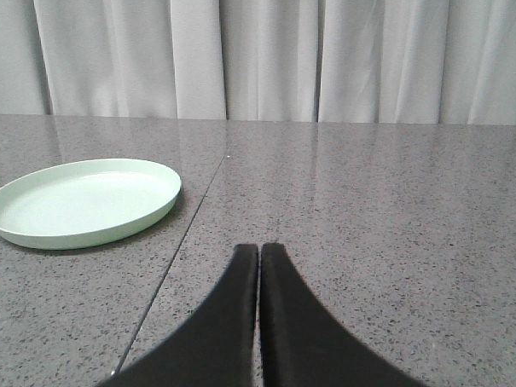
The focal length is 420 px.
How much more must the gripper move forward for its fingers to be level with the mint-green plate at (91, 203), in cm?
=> 30.2 cm
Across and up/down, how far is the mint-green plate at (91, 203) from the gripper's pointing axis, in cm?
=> 17.7 cm left; 12.3 cm down
